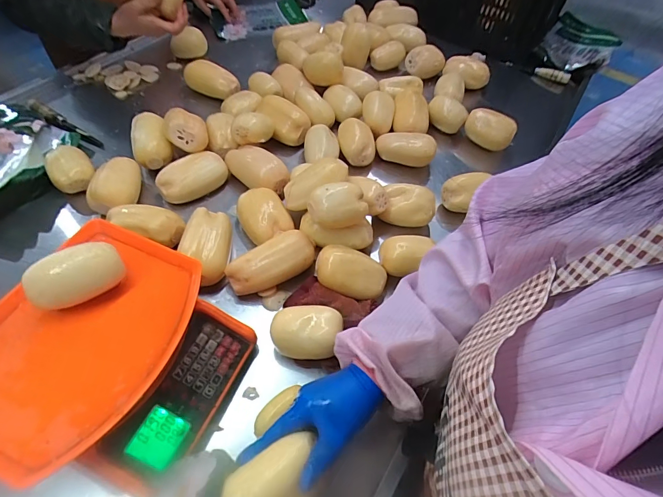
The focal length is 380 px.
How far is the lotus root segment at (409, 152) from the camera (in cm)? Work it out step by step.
Edges: (376, 149), (436, 150)
Actual size ≈ 13.4 cm
Apparent size = sqrt((436 - 376)^2 + (150 - 149)^2) = 60 px
Distance = focal length * actual size / apparent size = 380 * 13.4 / 60 = 84.9 cm
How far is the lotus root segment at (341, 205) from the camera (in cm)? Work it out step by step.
Edges: (307, 207), (368, 207)
Actual size ≈ 10.6 cm
Apparent size = 368 - 307 = 61 px
Distance = focal length * actual size / apparent size = 380 * 10.6 / 61 = 66.0 cm
